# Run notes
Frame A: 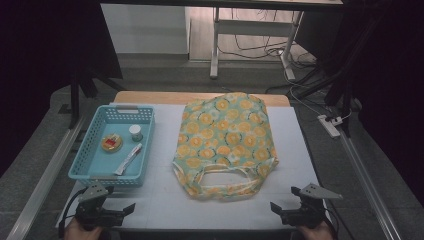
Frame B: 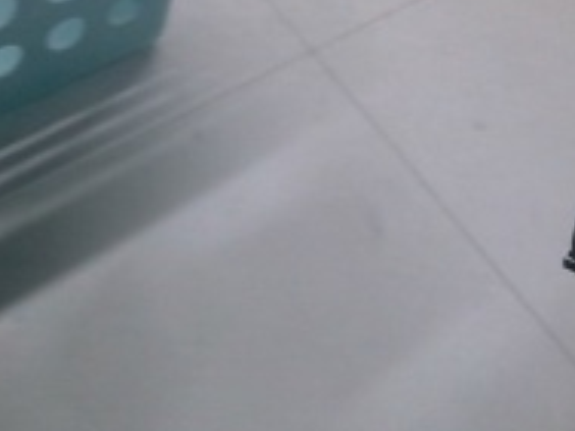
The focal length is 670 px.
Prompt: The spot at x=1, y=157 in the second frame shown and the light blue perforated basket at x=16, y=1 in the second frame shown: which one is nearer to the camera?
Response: the light blue perforated basket at x=16, y=1 in the second frame shown

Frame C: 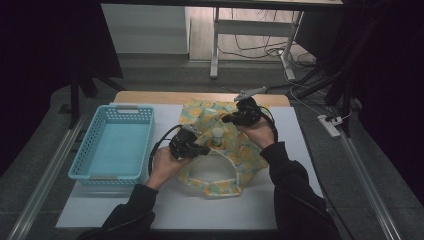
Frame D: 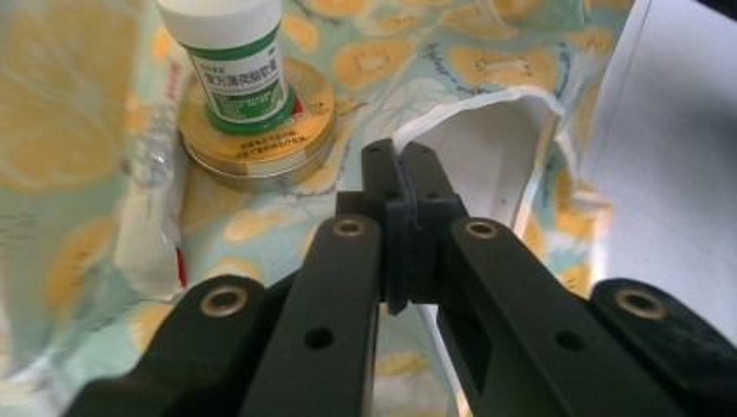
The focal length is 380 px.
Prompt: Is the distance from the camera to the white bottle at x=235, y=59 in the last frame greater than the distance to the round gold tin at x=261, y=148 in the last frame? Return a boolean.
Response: false

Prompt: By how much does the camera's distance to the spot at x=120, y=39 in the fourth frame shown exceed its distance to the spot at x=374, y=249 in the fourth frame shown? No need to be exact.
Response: 0.14 meters

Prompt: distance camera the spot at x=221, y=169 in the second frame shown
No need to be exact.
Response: 0.16 meters

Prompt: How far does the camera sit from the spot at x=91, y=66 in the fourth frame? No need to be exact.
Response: 0.20 meters

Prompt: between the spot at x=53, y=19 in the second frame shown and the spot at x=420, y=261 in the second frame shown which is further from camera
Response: the spot at x=420, y=261 in the second frame shown

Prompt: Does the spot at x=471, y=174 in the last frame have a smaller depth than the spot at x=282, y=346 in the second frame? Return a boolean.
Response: false

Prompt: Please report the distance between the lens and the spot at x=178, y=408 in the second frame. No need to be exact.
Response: 0.13 meters

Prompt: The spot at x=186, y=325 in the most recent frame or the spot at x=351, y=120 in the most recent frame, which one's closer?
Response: the spot at x=186, y=325 in the most recent frame

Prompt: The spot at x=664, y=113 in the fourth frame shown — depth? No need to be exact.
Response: 0.27 meters

